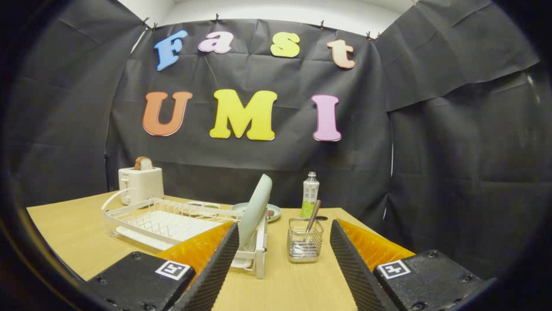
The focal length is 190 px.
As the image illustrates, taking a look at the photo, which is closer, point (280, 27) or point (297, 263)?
point (297, 263)

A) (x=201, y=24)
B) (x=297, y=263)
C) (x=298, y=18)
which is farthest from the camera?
(x=298, y=18)

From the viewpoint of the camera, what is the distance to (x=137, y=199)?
0.535 m

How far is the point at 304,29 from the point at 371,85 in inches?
26.20

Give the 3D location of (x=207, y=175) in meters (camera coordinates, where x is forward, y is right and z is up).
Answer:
(0.939, -0.364, -0.119)

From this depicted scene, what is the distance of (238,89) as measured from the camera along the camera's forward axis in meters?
0.970

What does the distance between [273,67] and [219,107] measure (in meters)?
0.413

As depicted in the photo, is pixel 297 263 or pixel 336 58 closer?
pixel 297 263

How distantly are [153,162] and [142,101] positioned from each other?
444 mm

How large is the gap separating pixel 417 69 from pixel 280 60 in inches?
32.63

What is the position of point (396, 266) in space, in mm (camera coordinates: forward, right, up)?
(60, 58, -64)

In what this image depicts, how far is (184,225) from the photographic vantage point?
1.580 feet

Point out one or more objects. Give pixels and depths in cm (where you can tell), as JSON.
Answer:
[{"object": "white toaster", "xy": [140, 183], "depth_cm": 55.9}, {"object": "pale green plate", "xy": [256, 211]}, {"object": "white wire dish rack", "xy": [164, 221]}, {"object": "clear mesh basket", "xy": [304, 239]}, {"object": "brown-handled spoon", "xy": [312, 216], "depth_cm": 41.9}]

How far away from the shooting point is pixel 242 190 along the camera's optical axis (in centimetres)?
95.5

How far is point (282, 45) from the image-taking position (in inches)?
39.66

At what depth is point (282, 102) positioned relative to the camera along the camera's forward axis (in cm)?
99.9

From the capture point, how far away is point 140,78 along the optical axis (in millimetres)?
870

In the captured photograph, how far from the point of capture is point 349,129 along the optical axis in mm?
1021
